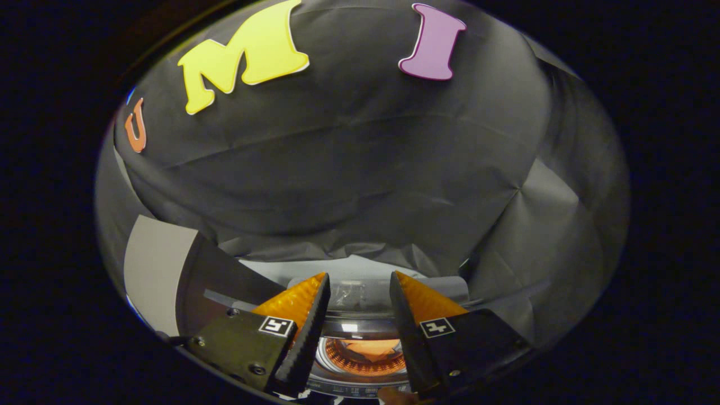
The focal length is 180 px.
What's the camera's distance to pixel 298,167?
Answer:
Approx. 49.8 cm.
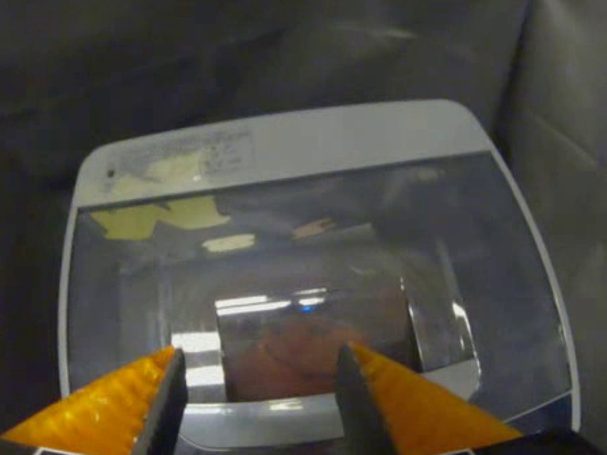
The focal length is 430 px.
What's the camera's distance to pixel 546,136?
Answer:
Approx. 59.2 cm.
